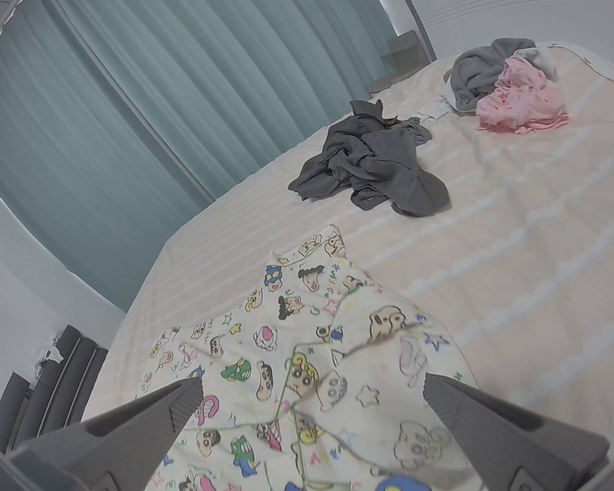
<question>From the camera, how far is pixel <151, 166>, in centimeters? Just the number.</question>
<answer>142.7</answer>
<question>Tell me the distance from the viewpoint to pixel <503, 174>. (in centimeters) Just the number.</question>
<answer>29.0</answer>
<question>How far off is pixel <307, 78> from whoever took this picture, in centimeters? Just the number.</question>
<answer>131.6</answer>
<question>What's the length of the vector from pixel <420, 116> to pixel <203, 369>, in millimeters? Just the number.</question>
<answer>821</answer>
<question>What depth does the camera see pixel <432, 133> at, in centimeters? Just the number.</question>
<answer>52.2</answer>
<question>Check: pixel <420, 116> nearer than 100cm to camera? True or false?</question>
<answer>True</answer>
